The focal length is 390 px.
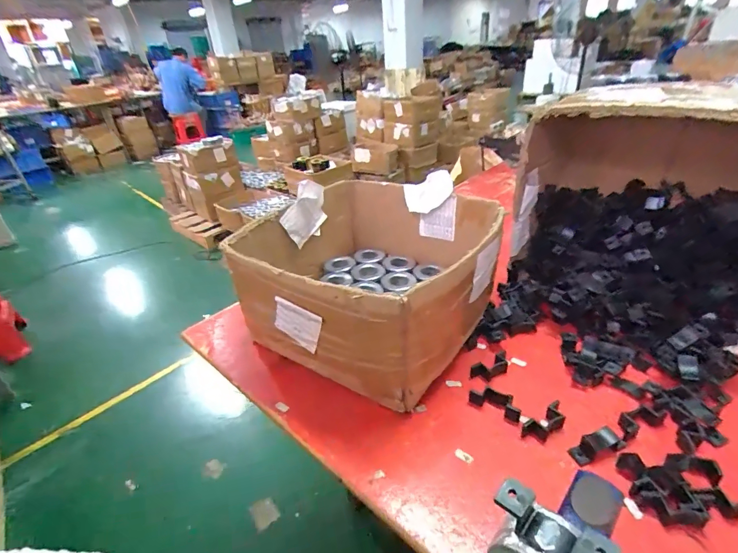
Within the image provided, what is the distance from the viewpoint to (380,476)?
42.7 centimetres

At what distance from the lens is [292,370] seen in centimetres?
58.9

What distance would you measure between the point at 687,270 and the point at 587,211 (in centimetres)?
17.4

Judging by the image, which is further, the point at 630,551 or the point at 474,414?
the point at 474,414

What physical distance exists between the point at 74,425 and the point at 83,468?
20.3 centimetres

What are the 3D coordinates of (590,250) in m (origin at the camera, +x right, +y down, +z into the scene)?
(0.359, -0.042, 0.628)

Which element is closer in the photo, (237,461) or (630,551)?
(630,551)

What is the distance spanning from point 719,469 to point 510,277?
375mm

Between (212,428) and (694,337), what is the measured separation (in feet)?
5.140

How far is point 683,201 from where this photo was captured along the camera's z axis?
23.64 inches

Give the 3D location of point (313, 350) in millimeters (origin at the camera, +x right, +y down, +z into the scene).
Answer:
(-74, 100, 521)

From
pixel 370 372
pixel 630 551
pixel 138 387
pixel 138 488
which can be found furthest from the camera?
pixel 138 387

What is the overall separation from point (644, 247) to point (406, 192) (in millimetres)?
385

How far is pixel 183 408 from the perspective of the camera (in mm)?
1596

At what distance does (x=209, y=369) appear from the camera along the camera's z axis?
5.892 feet

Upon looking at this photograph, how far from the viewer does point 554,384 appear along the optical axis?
522 mm

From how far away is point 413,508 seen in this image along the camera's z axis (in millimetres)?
398

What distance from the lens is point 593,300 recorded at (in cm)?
58.0

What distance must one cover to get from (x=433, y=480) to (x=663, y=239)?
49.8 cm

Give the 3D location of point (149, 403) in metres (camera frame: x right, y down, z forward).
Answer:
(-0.907, 0.523, 1.598)

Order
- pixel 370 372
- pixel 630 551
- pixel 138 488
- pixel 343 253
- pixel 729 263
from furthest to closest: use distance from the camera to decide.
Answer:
1. pixel 138 488
2. pixel 343 253
3. pixel 729 263
4. pixel 370 372
5. pixel 630 551

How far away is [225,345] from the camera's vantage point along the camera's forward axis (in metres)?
0.645
